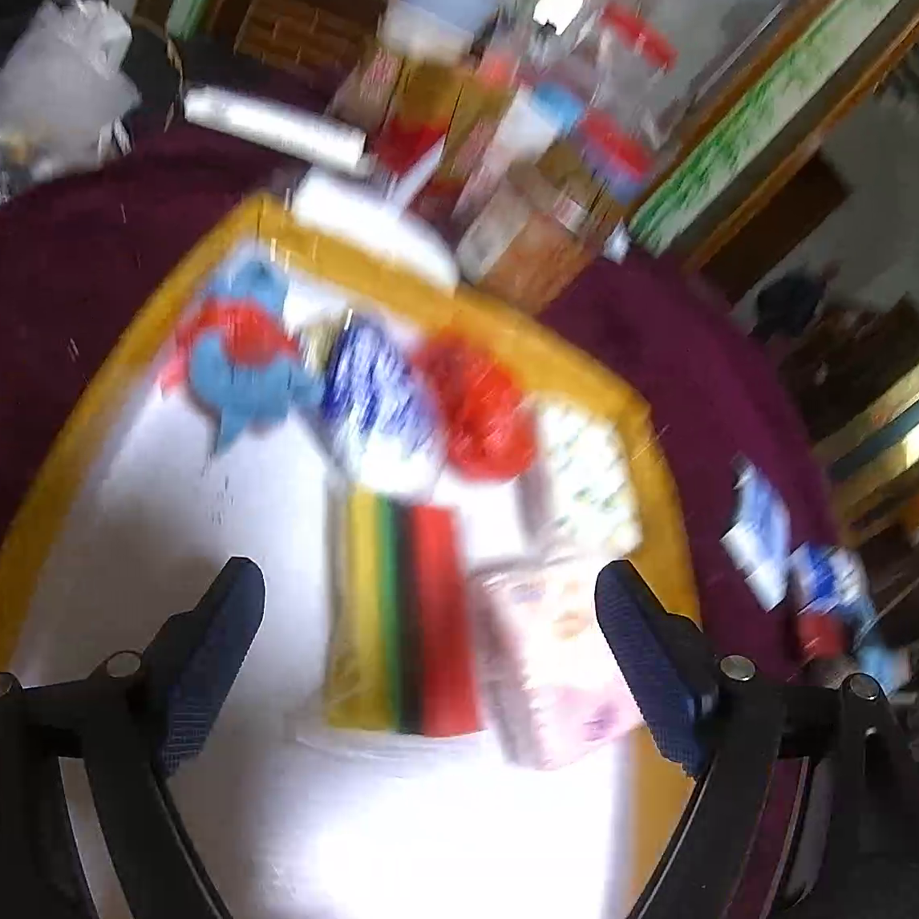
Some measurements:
- Please, the length of the red bag at pixel column 487, row 421? Use mm. Digits only.
= 69
- Tell me how far into the scene the red bag at pixel column 487, row 421 sits, measured from the camera. Use mm. Digits only.
= 199
- Can you tell how far the yellow-rimmed tray at pixel column 653, row 790 is from the camera? Use mm. Digits only.
= 150
